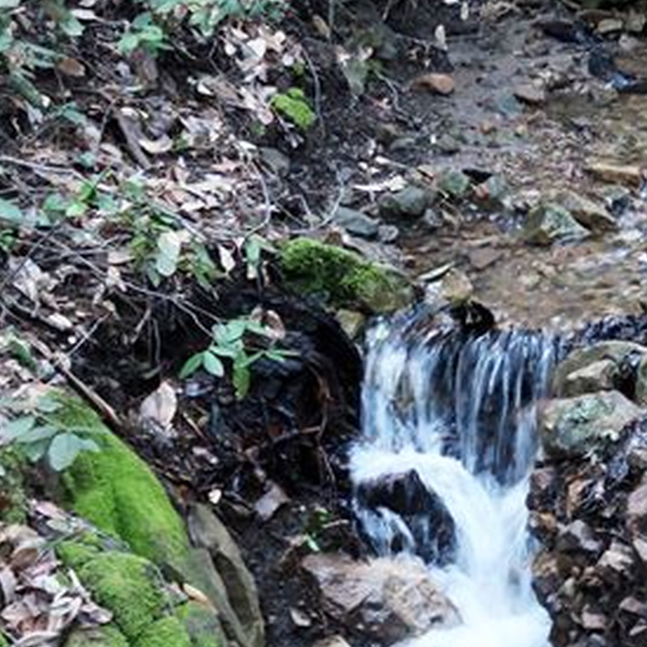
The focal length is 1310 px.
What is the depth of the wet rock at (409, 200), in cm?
744.9
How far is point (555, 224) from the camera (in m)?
7.36
